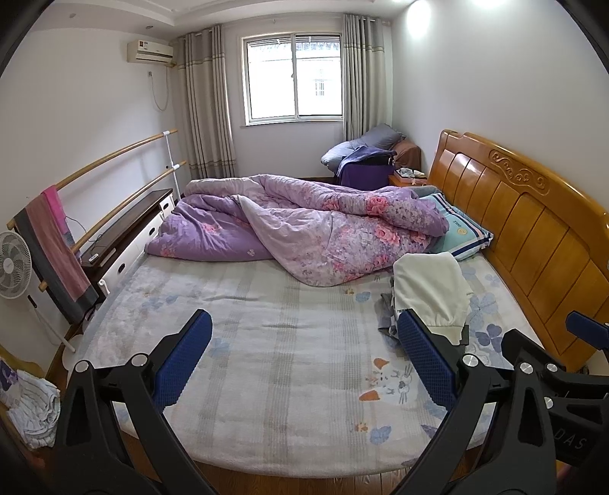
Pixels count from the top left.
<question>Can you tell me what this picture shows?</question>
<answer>A bedroom with a large bed and a rumpled quilt, a curtained window, an air conditioner and a fan, seen past the dark arms of a gripper.</answer>
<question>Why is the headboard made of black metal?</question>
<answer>It isn't; it's brown wood.</answer>
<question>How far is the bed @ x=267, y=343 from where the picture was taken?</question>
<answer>I'd say 0.805 m.</answer>
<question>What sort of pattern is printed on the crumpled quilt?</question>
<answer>A floral pattern.</answer>
